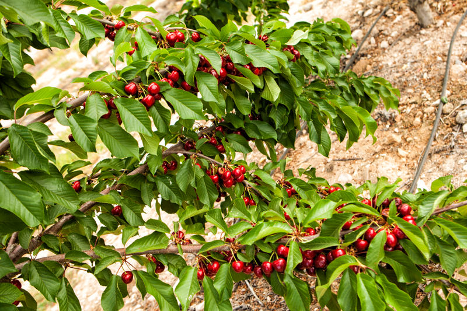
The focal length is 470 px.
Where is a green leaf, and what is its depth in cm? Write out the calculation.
Pixel: (264, 231)
Endpoints: (237, 240), (288, 224)
Span in pixels = √((288 - 237)² + (240 - 224)²) = 53 px
True span ≈ 10.8 cm
Depth = focal length · true span / span in pixels = 470 · 10.8 / 53 = 95.8 cm
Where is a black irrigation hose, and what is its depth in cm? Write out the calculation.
Pixel: (364, 39)
Endpoints: (344, 72), (388, 5)
Span in pixels = √((388 - 344)² + (72 - 5)²) = 80 px
True span ≈ 42.6 cm
Depth = focal length · true span / span in pixels = 470 · 42.6 / 80 = 250.3 cm
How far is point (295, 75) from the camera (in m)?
1.175
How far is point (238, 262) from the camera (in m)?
1.013
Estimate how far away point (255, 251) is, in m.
1.037
